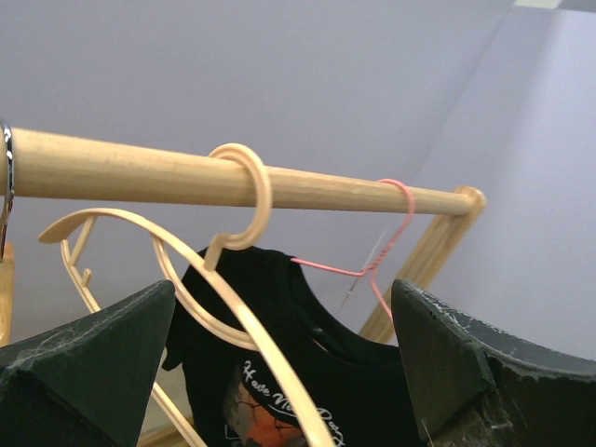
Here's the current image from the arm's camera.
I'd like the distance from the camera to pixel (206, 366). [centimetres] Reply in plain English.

The camera is separated from pixel (206, 366) by 52.7 centimetres.

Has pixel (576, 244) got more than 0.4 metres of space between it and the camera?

yep

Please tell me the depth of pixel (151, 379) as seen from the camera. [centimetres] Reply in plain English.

The distance between the lens and pixel (151, 379) is 12.3 centimetres.

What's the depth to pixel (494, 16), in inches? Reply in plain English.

From the viewpoint of this photo, pixel (494, 16) is 30.0 inches away.

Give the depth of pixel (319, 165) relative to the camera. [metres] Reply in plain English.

The distance between the lens and pixel (319, 165) is 0.739 metres.

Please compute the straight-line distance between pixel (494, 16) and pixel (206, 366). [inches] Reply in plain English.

The Euclidean distance from pixel (494, 16) to pixel (206, 366) measures 34.8 inches.

